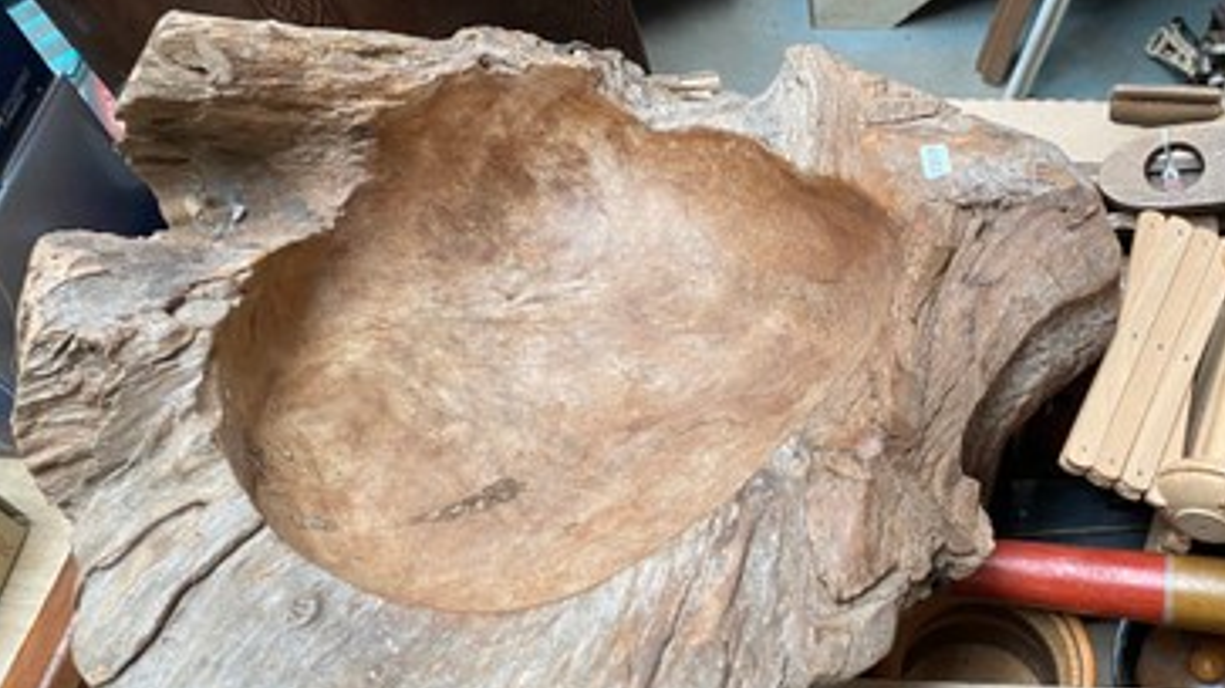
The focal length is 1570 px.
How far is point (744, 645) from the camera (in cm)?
57.8
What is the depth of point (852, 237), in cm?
74.1
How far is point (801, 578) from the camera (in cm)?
59.2
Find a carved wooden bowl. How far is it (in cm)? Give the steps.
Pixel: (531, 409)
Edges: (65, 510), (1118, 268)
Apparent size = √((1118 - 65)² + (510 - 268)²) = 1080 px
Physical size ≈ 47.7 cm
Distance from the camera = focal length × physical size / apparent size = 1570 × 47.7 / 1080 = 69.3 cm
